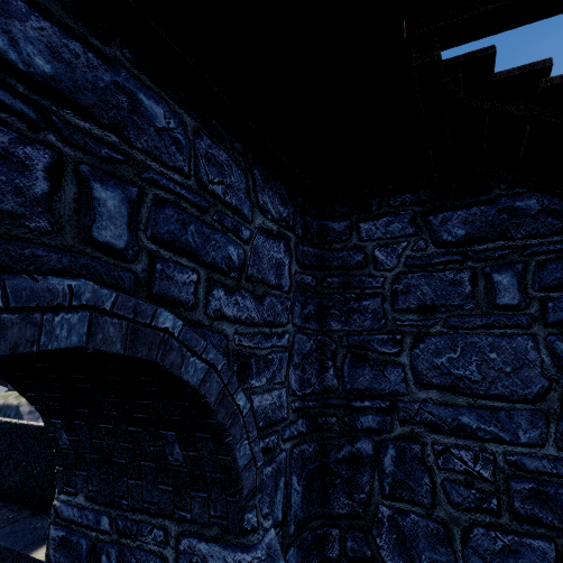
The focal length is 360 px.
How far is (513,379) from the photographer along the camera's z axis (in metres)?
3.26

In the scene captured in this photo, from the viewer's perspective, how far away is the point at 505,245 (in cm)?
348

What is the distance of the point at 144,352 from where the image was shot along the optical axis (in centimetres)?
194

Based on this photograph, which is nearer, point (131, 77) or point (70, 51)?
point (70, 51)

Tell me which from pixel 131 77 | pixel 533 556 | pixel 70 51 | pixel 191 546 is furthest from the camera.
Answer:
pixel 533 556

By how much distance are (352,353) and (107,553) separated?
9.43 ft

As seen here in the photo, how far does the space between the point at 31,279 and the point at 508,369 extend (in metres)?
3.75

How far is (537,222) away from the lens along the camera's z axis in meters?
3.38

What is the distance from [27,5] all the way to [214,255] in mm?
1570

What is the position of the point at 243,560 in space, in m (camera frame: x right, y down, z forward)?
(-0.26, 1.98, 2.56)

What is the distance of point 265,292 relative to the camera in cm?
330

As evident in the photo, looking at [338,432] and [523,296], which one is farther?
[338,432]

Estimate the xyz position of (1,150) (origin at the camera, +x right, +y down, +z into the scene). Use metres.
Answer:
(-1.12, -0.52, 1.53)

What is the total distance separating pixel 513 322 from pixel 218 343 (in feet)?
9.19

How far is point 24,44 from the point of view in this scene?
1639 millimetres

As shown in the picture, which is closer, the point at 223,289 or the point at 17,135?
the point at 17,135

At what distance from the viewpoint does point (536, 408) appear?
314cm

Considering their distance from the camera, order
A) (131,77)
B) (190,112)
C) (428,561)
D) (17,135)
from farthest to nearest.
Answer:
1. (428,561)
2. (190,112)
3. (131,77)
4. (17,135)

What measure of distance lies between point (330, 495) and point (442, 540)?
1.14 metres

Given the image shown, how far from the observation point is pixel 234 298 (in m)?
2.87

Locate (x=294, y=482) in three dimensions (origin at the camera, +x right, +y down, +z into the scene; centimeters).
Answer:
(14, 198, 351)

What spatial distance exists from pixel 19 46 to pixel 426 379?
3.87m

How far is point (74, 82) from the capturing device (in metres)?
1.83
